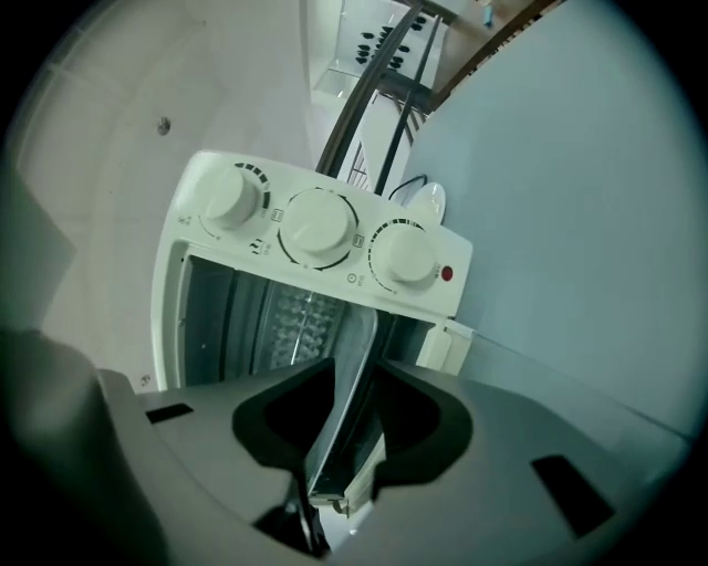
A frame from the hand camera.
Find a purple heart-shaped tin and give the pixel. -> can't see any purple heart-shaped tin
